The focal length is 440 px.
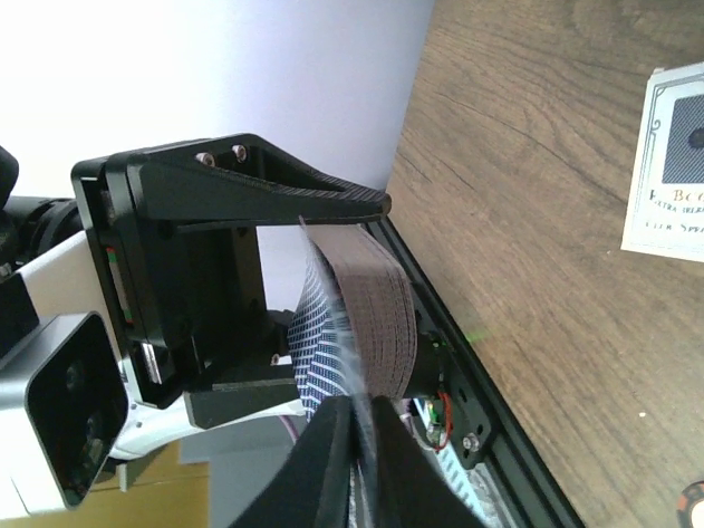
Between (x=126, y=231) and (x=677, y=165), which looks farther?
(x=677, y=165)

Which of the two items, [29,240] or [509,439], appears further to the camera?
[509,439]

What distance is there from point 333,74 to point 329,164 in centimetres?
12.4

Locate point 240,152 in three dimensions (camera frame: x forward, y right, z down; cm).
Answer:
(16.3, -4.2, -4.2)

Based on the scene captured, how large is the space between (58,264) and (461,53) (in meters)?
0.404

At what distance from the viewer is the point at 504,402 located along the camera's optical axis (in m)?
0.361

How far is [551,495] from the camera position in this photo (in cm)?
30.6

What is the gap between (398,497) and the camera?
55 millimetres

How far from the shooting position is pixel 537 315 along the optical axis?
32.3 cm

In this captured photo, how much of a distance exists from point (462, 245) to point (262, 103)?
315 mm

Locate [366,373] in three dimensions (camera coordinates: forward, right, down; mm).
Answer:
(109, 4, 27)

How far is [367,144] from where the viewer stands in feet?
2.040

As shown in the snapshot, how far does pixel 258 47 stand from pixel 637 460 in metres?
0.528

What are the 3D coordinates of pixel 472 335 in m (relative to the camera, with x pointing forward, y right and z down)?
(0.402, 0.111, 0.066)

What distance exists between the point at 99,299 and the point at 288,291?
1.953ft

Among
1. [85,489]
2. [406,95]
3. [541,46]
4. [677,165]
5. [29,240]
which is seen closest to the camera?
[85,489]

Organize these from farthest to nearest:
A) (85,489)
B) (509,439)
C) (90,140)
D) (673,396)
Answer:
(90,140), (509,439), (673,396), (85,489)

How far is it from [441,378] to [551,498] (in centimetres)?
13.7

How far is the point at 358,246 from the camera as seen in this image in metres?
0.119

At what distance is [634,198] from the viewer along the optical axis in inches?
8.98

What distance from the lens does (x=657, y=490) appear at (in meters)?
0.235

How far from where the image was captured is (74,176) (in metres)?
0.143
